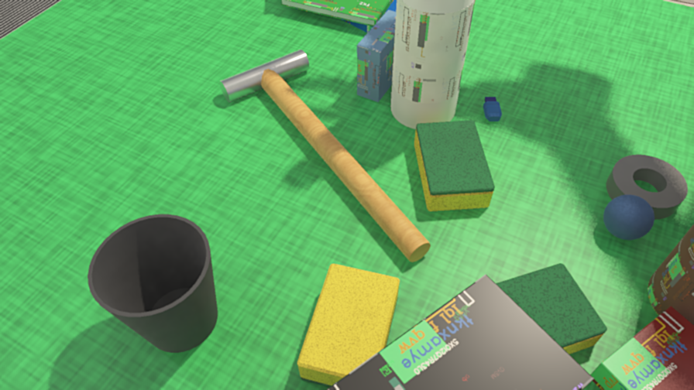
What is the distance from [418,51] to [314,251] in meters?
0.224

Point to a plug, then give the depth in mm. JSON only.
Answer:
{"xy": [492, 109], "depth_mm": 622}

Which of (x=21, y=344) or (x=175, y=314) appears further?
(x=21, y=344)

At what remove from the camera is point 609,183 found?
55.2cm

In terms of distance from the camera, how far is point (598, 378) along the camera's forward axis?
0.426 m

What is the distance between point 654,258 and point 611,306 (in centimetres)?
7.4

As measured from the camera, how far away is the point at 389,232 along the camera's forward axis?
51.0 cm

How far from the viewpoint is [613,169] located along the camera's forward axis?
55.1cm

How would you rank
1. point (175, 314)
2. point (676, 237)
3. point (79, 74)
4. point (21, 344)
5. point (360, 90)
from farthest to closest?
point (79, 74) > point (360, 90) > point (676, 237) > point (21, 344) > point (175, 314)

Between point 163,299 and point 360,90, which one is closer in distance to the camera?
point 163,299

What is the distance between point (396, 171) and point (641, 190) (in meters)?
0.242

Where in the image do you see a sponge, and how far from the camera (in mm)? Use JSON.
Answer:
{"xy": [452, 165], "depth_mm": 542}

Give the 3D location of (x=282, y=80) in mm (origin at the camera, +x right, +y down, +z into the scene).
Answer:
(-77, -137, 645)

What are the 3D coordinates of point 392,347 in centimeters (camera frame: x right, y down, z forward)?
(2.0, 6.6, 23.7)

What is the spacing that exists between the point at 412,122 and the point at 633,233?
0.251 metres

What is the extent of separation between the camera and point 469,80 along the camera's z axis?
67.3 centimetres

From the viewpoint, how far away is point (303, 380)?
0.438 metres

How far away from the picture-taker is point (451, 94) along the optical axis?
0.591 meters

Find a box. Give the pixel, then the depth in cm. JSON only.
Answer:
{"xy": [376, 59], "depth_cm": 60.3}

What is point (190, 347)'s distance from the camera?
0.455 m
